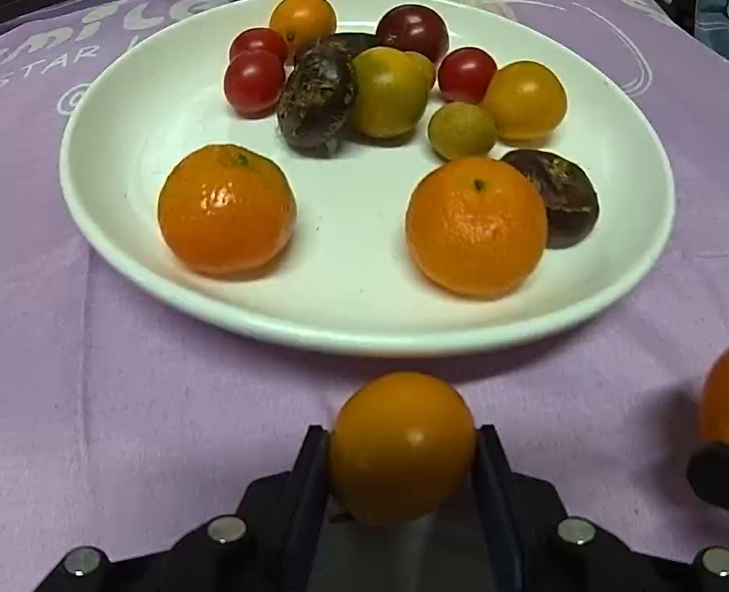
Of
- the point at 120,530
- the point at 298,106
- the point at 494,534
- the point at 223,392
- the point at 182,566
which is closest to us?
the point at 182,566

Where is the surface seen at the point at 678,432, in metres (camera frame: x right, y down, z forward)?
(0.105, 0.046, 0.136)

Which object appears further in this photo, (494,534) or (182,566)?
(494,534)

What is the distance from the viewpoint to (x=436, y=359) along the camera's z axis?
15.0 centimetres

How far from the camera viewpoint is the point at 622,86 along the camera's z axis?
10.45 inches

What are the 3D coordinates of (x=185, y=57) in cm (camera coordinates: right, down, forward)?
(-9.5, -12.5, 22.4)

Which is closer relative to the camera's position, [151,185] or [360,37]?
[151,185]

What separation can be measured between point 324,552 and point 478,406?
6.2 cm

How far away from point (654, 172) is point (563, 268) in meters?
0.07

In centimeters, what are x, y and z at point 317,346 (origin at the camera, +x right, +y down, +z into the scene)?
(-1.1, 1.1, 11.2)

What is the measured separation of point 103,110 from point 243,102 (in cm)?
6.4

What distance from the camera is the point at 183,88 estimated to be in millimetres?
219

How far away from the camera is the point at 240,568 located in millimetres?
72

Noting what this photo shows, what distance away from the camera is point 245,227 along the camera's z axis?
0.14 metres

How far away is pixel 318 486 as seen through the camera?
99 mm

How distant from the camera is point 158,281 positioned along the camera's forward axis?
116 mm

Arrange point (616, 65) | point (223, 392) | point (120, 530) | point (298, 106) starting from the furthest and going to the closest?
point (616, 65), point (298, 106), point (223, 392), point (120, 530)

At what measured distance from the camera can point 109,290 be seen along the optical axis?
156 mm

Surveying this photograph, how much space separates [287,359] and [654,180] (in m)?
0.16

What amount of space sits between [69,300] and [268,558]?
12.6 cm

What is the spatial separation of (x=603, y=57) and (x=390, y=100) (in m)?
0.20

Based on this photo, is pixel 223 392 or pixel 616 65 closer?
pixel 223 392

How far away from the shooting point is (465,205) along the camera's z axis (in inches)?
5.41
